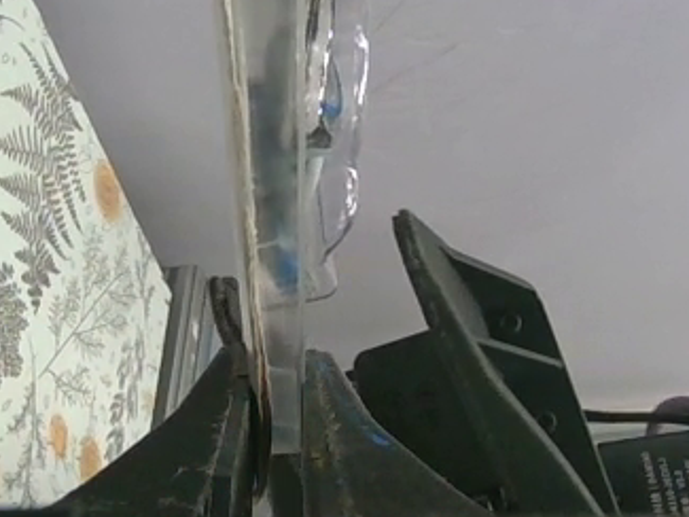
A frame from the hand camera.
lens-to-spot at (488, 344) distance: 20.9 centimeters
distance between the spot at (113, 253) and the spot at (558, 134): 31.8 centimeters
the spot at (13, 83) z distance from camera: 41.5 centimeters
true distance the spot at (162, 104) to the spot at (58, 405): 23.4 centimeters
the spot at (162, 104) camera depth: 56.1 centimeters
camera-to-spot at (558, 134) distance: 59.8 centimeters
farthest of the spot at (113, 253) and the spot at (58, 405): The spot at (113, 253)
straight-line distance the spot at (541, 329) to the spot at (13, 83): 30.6 centimeters
